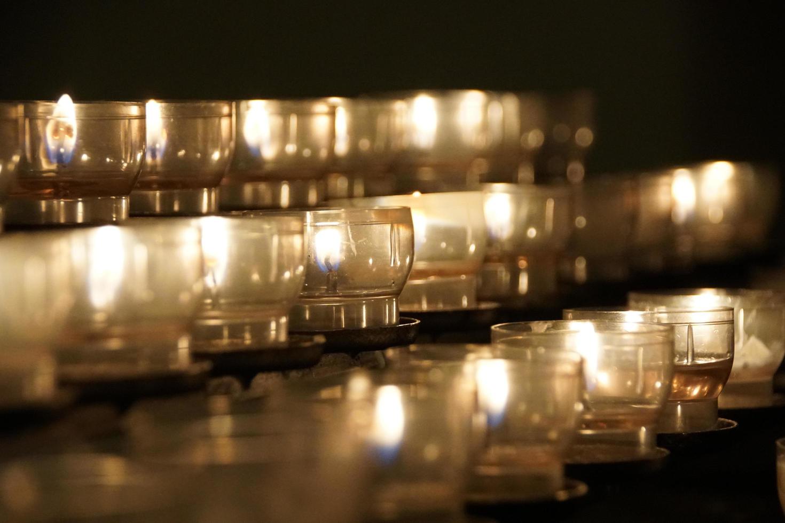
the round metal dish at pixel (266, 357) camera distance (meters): 1.02
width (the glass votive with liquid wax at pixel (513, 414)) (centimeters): 6
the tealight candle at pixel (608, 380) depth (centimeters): 104
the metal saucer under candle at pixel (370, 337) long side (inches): 3
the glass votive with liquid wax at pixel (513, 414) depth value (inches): 38
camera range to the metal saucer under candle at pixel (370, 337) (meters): 1.12
